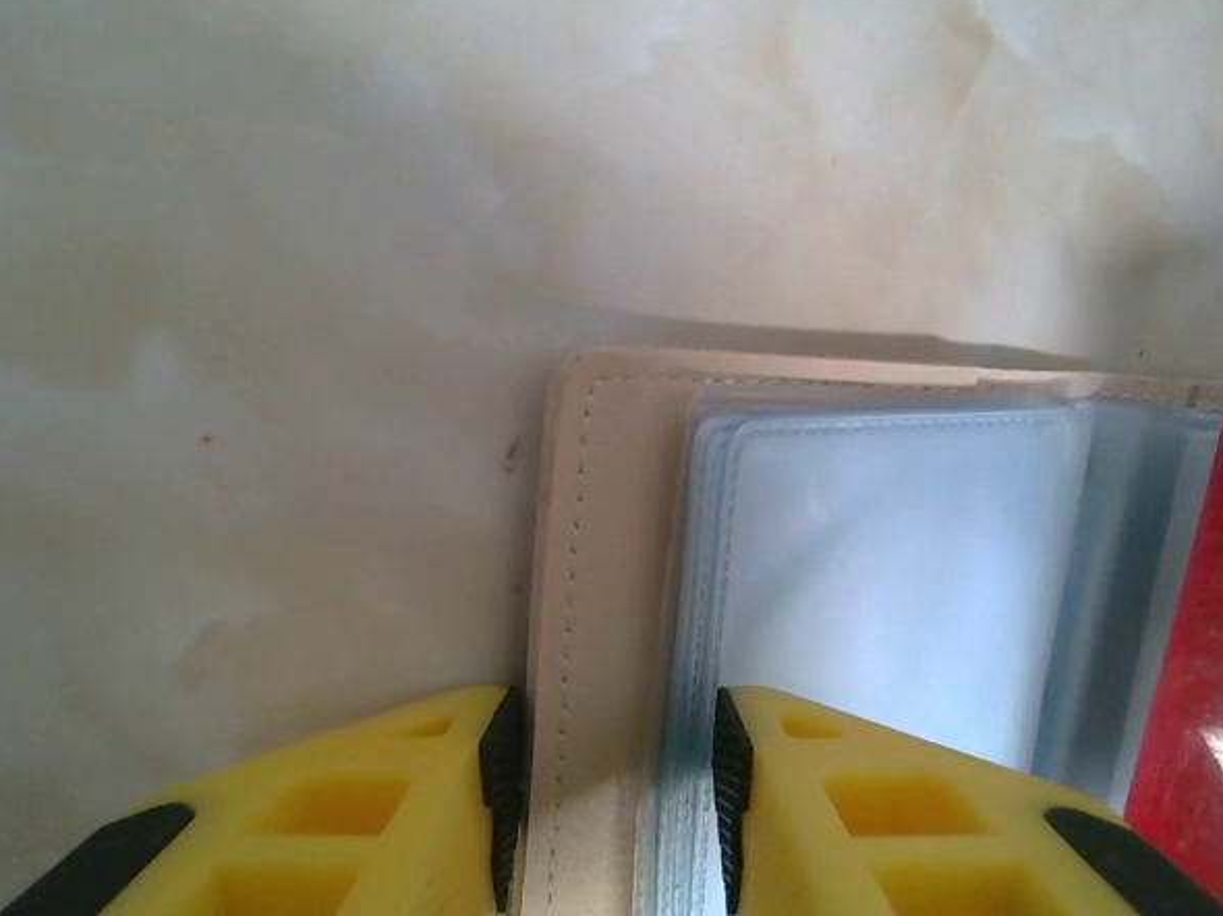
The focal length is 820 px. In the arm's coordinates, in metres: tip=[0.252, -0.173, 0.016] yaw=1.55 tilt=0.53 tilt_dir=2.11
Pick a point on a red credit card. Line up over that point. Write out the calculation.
Red credit card: at (1209, 800)
Going straight down, the gripper lands at: (617, 720)
Error right in the image: about 0.071 m
Error up in the image: about -0.015 m
Image right, in the arm's axes = (cos(yaw), sin(yaw)) = (cos(1.55), sin(1.55)) = (0.021, 1.000)
Image up, in the arm's axes = (-sin(yaw), cos(yaw)) = (-1.000, 0.021)
Move = error right * image right + error up * image up = 0.071 * (0.021, 1.000) + (-0.015) * (-1.000, 0.021) = (0.016, 0.071) m
Goal = tip + move = (0.252, -0.173) + (0.016, 0.071) = (0.268, -0.102) m
Length of the move = sqrt(0.016^2 + 0.071^2) = 0.073 m
Lined up before moving (within 0.02 m)? 0.073 >= 0.02, so no
